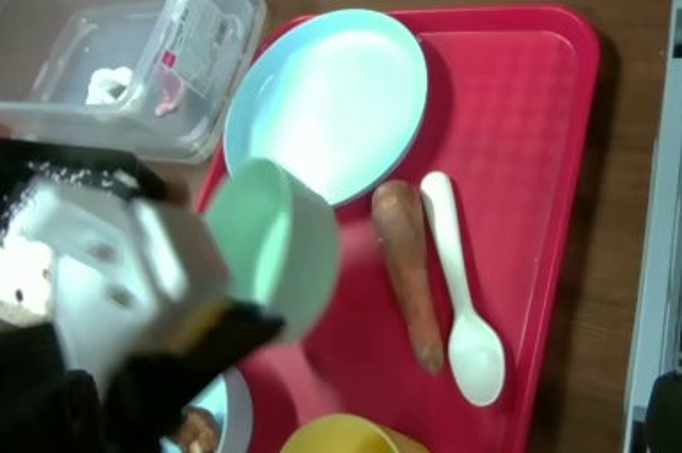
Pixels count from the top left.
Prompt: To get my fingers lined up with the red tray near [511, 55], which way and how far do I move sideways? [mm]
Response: 100 mm to the right

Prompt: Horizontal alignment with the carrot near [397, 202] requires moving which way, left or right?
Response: Right

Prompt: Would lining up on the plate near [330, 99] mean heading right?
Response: No

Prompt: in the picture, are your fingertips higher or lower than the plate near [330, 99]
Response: Lower

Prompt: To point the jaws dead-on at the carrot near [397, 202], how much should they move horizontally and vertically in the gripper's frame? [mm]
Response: 14 mm to the right, 95 mm down

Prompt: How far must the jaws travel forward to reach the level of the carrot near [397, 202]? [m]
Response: 0.272 m

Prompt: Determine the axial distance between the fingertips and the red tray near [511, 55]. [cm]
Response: 35.8 cm

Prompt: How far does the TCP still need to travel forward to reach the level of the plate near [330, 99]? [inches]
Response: 15.7 in

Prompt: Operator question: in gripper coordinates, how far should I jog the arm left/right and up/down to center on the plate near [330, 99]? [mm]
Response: 39 mm to the left, 60 mm down

